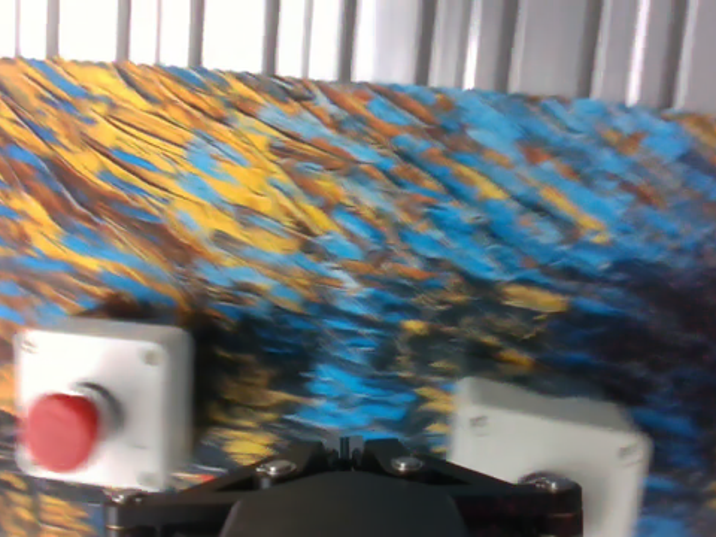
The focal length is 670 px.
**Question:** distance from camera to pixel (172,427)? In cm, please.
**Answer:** 32.1

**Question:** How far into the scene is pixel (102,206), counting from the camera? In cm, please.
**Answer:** 37.0

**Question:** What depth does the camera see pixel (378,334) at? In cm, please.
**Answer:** 36.3

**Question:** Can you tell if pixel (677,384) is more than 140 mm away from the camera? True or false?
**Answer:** True.

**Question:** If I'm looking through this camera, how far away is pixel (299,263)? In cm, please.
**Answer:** 36.2

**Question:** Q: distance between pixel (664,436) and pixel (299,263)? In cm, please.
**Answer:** 21.1

